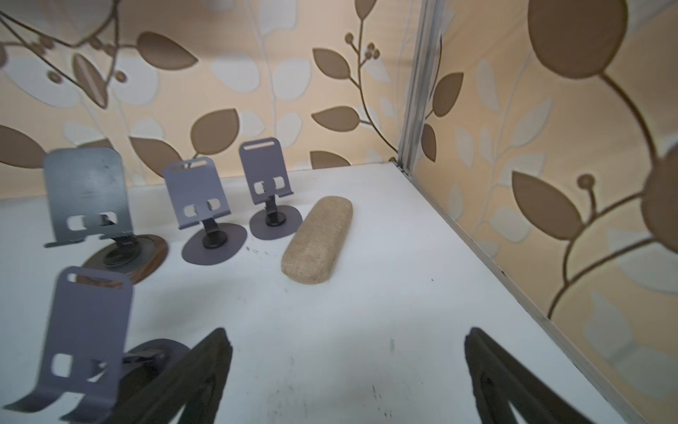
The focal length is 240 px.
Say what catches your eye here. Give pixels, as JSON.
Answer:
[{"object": "tan glasses case", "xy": [320, 240]}]

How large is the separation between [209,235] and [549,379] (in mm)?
434

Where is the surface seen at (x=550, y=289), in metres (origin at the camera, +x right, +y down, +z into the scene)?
(0.275, 0.102, 0.318)

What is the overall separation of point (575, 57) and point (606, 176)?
129 mm

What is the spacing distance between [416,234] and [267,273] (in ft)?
0.764

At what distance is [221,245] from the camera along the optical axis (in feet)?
1.146

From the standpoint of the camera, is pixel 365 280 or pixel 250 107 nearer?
pixel 365 280

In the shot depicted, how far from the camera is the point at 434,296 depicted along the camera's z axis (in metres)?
0.293

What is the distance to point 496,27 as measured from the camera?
0.357 meters

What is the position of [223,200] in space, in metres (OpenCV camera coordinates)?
(-0.163, -0.010, 0.322)

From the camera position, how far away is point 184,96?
43.8 centimetres

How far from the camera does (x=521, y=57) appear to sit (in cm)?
32.5

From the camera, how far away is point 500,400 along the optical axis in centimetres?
7.8

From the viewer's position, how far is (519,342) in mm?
251

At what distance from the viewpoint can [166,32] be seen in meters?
0.389

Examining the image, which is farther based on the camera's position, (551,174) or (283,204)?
(283,204)

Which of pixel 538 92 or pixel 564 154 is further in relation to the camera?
pixel 538 92

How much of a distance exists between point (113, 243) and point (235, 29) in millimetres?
368
